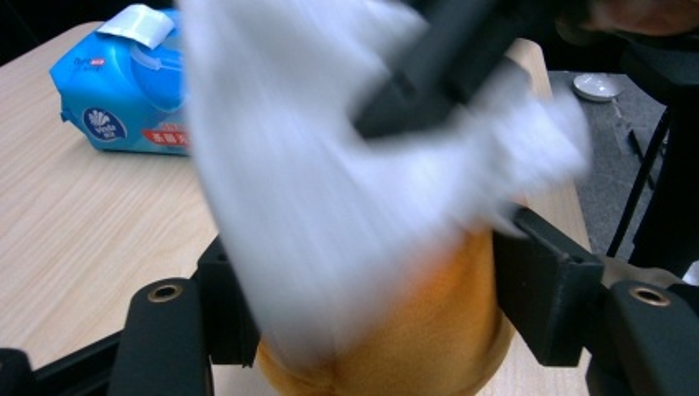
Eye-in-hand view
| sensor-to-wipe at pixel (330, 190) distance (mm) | 76 |
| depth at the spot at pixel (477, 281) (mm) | 82 |
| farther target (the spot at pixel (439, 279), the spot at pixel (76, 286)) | spot at pixel (76, 286) |
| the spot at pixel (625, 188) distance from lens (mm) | 1083 |
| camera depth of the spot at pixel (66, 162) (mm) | 287 |
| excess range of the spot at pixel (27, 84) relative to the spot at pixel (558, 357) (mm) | 306 |
